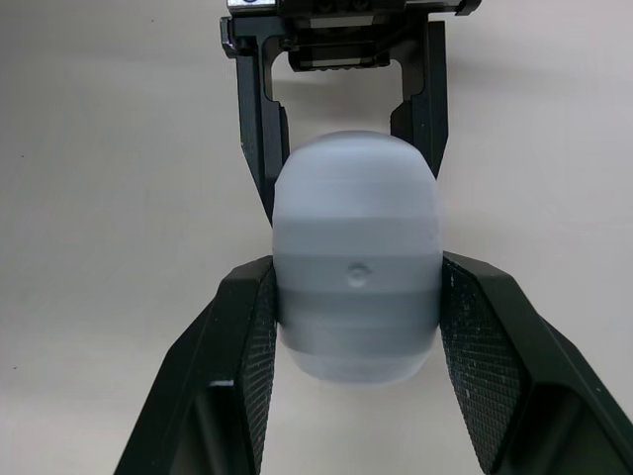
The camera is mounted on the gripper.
From the camera's viewpoint, the farther of the surface at 321,26 and the surface at 562,352 is the surface at 321,26.
Relative to the surface at 453,299, the surface at 296,47 is further back by 4.3 centimetres.
Given the surface at 450,257 and the surface at 267,125, the farther one from the lens is the surface at 267,125.
The distance between the lens and the surface at 281,306 is 9.2 centimetres.
